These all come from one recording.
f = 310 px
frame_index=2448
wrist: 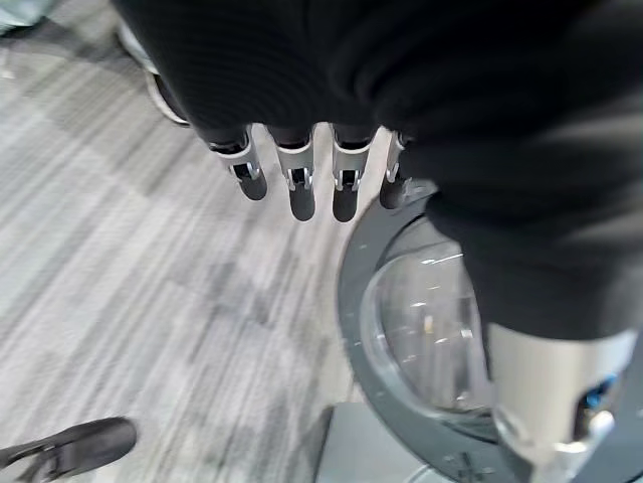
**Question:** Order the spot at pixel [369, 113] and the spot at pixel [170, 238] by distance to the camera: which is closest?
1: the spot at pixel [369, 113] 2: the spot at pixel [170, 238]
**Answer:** 1

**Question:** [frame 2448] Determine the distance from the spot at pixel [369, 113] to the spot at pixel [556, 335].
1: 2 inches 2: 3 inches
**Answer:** 1

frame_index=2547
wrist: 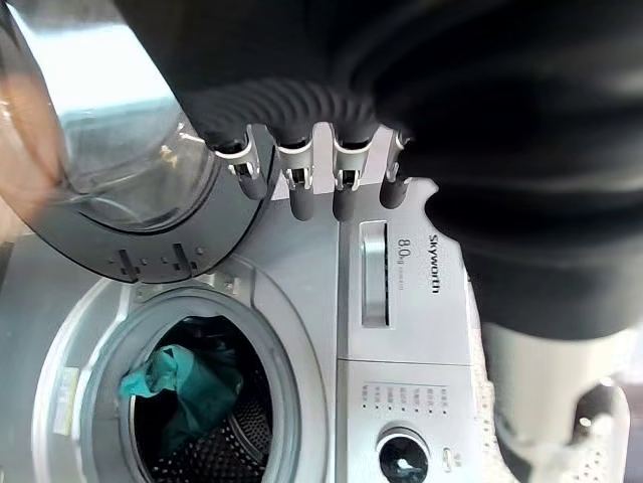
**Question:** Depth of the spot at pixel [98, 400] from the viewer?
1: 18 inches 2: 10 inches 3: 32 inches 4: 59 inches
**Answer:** 1

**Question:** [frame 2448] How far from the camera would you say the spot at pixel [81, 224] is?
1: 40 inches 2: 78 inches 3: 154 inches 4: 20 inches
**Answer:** 4

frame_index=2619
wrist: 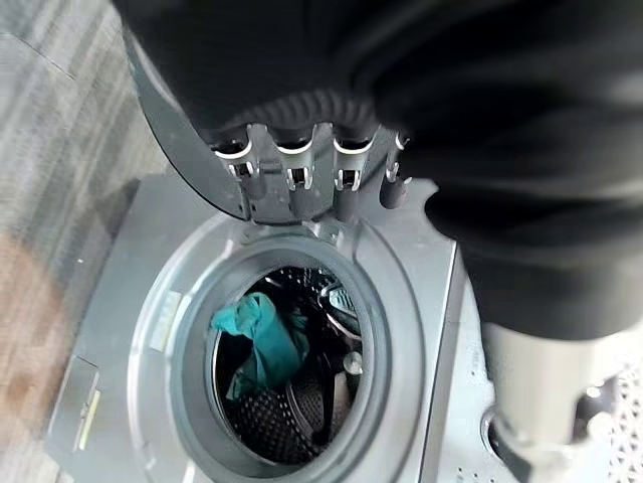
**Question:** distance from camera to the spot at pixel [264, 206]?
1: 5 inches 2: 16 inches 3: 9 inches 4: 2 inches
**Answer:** 2

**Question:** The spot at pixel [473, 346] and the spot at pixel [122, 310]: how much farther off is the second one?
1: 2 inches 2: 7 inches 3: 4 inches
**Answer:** 2

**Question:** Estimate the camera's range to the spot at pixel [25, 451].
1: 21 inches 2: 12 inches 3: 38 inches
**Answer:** 1

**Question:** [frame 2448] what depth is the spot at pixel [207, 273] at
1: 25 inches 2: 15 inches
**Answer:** 1

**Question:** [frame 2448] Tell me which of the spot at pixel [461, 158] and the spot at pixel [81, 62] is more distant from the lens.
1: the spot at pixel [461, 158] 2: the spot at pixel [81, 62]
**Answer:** 2

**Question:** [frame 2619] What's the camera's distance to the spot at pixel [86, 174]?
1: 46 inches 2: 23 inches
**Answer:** 2

